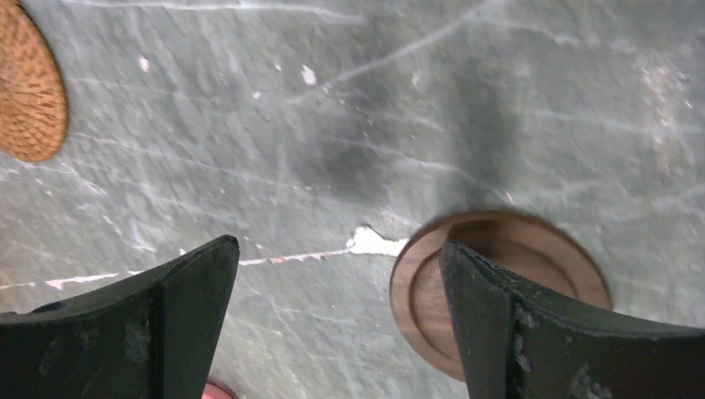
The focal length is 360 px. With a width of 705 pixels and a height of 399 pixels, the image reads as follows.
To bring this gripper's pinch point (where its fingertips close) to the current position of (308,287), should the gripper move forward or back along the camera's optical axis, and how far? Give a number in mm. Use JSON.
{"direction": "forward", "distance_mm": 47}

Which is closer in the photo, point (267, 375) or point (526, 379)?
point (526, 379)

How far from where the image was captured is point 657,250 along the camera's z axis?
0.13 meters

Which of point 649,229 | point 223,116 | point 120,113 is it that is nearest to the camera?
point 649,229

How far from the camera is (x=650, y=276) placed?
5.27 inches

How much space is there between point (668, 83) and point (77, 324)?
16.8cm

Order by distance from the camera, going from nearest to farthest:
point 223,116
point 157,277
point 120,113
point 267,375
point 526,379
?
1. point 526,379
2. point 157,277
3. point 223,116
4. point 120,113
5. point 267,375

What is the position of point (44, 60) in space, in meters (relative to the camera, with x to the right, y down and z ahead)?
(-0.174, -0.080, 0.202)

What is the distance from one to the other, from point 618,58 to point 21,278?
0.45 meters

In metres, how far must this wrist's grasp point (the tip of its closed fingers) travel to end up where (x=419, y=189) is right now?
0.04

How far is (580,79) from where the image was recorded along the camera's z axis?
4.73 inches

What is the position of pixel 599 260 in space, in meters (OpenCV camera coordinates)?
(0.097, 0.023, 0.138)

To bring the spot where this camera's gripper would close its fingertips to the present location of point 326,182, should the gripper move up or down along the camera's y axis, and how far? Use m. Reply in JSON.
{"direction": "up", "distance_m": 0.027}

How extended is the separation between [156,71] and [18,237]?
0.744 ft

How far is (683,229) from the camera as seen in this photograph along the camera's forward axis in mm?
125

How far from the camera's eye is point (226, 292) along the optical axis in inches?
5.39

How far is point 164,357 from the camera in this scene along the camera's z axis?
3.63 inches

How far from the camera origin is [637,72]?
114 millimetres

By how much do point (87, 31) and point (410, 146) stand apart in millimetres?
183

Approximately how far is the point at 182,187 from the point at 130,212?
5.3cm

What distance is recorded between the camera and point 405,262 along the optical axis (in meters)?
0.16

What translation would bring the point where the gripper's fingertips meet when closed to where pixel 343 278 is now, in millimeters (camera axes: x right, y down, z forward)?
(2, 22, 37)

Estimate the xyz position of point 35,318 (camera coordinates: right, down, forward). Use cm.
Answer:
(-5.5, 2.0, 6.1)

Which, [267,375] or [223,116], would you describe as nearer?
[223,116]

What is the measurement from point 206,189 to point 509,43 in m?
0.16

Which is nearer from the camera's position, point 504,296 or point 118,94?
point 504,296

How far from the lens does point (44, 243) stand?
280 mm
